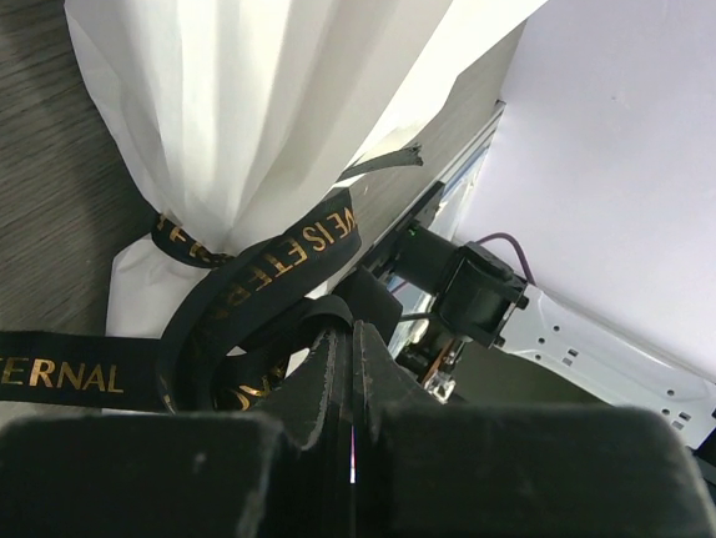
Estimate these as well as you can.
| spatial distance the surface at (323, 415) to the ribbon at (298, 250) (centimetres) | 9.5 |
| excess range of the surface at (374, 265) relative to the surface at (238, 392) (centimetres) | 33.9 |
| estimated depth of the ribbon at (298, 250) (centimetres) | 16.4 |
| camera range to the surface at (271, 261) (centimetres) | 15.8 |
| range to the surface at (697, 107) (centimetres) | 56.2 |
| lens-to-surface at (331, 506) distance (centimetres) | 6.3 |
